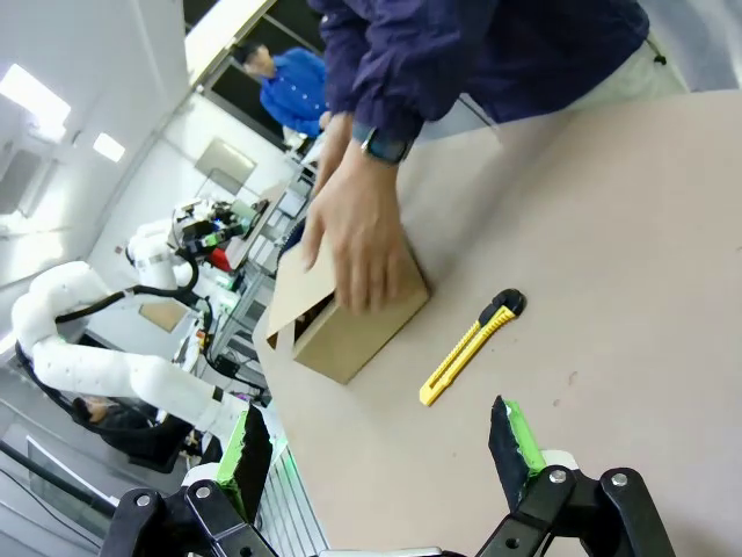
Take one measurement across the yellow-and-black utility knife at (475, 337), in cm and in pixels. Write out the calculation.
Physical size ~ 14.8 cm
Edges: (418, 396), (520, 292)
Apparent size = sqrt((520 - 418)**2 + (396 - 292)**2) = 146 px
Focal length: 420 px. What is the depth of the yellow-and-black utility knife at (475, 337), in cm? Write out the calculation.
Depth = focal length * physical size / apparent size = 420 * 14.8 / 146 = 42.6 cm
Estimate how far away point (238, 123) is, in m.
5.600
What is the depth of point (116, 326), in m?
5.046
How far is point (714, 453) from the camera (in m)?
0.173
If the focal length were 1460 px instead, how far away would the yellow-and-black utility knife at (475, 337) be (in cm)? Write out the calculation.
Depth = focal length * physical size / apparent size = 1460 * 14.8 / 146 = 148.0 cm
